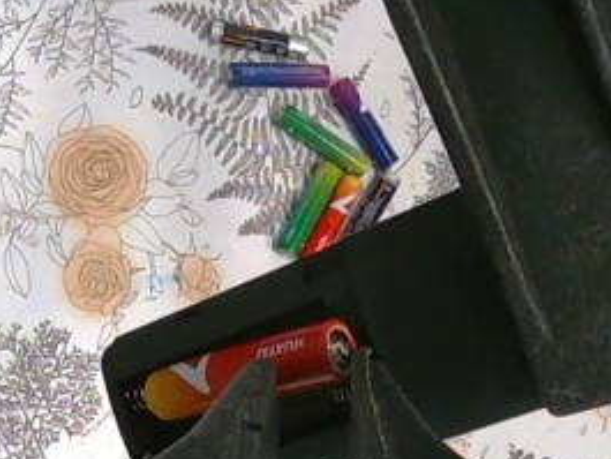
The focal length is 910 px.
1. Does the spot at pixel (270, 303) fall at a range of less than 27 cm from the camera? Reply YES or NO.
YES
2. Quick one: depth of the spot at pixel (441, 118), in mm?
127
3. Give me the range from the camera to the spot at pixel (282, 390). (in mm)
157
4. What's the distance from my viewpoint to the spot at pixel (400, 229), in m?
0.149
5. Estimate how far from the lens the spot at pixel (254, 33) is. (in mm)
381
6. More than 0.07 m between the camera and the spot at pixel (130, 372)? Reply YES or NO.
YES
